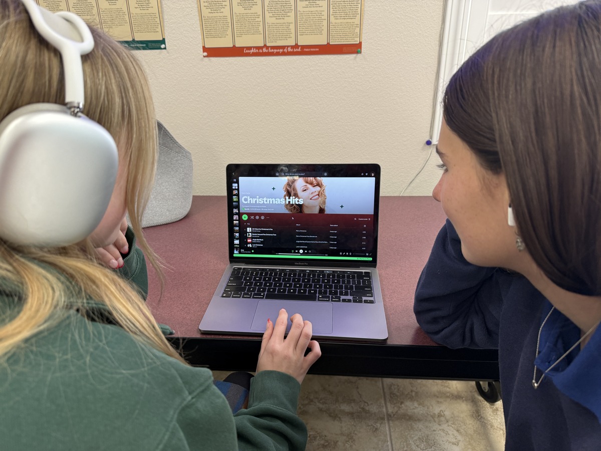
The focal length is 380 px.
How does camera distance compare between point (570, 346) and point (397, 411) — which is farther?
point (397, 411)

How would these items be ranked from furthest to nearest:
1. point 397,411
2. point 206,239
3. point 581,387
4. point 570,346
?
point 397,411, point 206,239, point 570,346, point 581,387

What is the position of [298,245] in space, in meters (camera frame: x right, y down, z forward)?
(-0.01, 0.05, 0.89)

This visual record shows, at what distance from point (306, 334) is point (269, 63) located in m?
0.90

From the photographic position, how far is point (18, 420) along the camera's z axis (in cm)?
30

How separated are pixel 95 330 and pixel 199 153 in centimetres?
106

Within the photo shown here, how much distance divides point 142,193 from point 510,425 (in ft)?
2.20

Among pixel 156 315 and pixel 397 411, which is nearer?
pixel 156 315

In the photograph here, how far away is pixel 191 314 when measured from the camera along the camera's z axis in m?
0.71

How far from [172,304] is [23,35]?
1.66 ft

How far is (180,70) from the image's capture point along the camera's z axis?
1227 mm

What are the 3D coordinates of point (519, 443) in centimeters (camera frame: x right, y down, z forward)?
(35, 35, 60)

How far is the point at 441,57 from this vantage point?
1163 millimetres

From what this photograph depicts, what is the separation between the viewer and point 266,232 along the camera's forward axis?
887 millimetres

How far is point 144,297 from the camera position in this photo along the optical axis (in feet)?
2.51

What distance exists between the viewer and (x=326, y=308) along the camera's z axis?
72 centimetres

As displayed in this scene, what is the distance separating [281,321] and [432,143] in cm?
89

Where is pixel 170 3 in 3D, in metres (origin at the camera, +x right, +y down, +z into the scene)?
(-0.39, -0.67, 1.15)

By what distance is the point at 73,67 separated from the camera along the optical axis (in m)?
0.37

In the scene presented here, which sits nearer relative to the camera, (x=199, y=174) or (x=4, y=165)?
(x=4, y=165)

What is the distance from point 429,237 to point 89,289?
832mm

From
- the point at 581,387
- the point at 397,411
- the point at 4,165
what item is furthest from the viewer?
the point at 397,411

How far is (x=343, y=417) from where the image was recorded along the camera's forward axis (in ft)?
3.96
